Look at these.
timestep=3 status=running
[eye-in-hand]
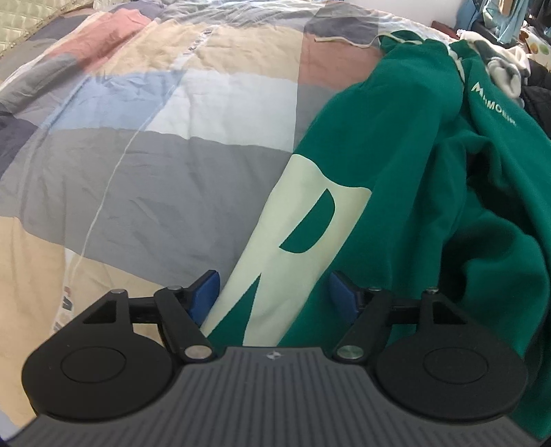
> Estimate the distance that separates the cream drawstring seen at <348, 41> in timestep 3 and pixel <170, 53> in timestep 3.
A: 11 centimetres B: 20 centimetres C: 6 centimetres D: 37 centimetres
D
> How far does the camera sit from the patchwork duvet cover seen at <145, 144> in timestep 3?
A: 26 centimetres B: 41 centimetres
A
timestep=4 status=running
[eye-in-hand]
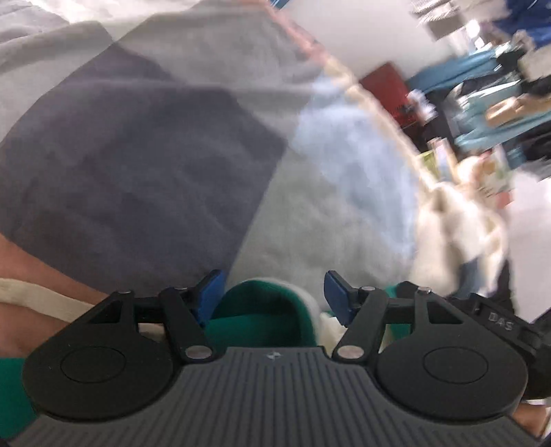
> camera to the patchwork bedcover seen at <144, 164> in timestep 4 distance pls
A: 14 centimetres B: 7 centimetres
A
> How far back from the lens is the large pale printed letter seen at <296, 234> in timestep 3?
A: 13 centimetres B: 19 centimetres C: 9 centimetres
B
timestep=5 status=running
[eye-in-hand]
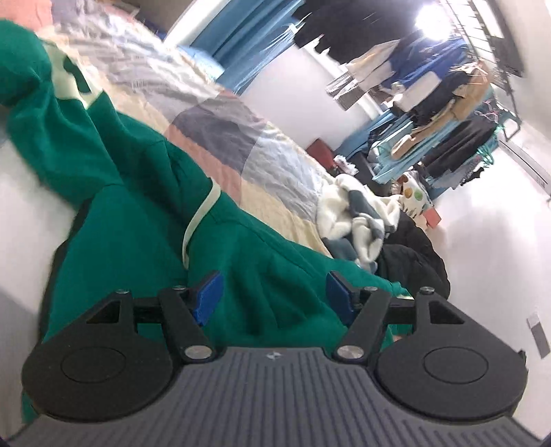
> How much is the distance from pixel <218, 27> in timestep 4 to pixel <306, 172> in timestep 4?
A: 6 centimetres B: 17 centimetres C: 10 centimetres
B
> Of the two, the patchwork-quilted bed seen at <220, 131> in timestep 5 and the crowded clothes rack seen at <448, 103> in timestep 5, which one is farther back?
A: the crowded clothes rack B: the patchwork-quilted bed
A
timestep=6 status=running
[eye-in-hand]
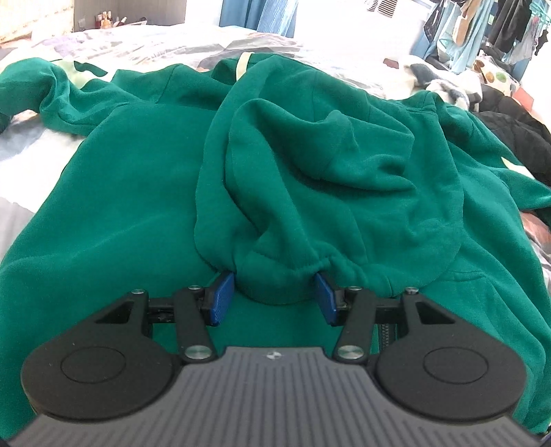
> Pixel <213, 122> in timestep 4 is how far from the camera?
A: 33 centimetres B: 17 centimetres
B
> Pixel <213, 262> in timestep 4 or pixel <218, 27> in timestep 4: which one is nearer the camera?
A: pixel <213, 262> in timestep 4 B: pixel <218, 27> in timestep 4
A
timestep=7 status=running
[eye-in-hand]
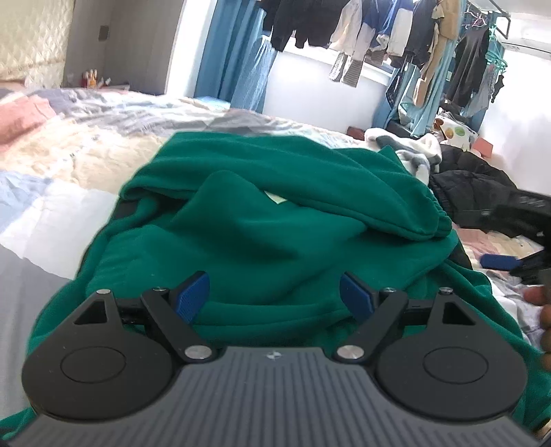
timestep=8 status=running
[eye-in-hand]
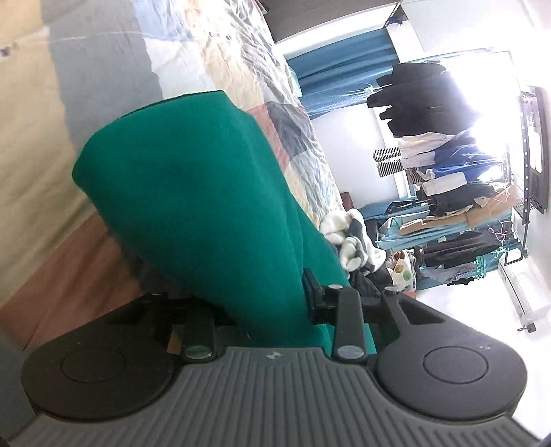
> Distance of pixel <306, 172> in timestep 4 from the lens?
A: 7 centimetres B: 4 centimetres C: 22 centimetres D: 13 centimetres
C
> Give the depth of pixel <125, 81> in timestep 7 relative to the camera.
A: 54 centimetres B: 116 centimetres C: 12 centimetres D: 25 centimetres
B
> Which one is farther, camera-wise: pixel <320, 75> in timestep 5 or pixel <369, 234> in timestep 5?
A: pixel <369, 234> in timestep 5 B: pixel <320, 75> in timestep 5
B
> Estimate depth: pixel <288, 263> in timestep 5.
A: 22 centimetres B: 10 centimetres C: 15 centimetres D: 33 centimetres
D
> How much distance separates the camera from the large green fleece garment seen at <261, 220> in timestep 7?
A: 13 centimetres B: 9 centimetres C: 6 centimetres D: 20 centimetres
D
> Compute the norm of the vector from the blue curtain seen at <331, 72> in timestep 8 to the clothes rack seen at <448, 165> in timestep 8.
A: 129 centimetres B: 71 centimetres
A
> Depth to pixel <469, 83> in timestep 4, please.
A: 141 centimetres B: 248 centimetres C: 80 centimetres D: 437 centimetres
C
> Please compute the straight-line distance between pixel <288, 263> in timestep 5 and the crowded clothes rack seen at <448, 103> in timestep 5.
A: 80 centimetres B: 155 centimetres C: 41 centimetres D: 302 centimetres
B
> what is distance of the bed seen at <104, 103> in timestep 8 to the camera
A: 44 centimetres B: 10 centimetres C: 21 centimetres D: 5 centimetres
C
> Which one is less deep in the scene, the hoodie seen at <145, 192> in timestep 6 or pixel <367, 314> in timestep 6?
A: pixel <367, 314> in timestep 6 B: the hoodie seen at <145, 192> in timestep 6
A
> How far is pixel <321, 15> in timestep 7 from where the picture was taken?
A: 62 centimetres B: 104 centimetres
B
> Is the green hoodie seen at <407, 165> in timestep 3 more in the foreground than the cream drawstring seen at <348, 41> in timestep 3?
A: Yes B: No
A
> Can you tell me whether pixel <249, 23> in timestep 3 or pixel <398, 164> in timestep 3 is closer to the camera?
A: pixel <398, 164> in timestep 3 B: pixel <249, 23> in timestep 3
A
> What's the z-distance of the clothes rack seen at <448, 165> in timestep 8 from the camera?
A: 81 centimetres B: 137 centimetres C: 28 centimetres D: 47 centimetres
B
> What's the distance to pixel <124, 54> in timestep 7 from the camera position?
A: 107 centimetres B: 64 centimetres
A
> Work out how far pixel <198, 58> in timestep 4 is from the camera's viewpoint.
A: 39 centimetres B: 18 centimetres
B
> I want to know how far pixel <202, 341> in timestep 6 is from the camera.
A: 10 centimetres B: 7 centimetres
B
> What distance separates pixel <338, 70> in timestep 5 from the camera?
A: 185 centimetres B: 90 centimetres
A
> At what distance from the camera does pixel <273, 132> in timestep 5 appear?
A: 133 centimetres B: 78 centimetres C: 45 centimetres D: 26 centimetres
B
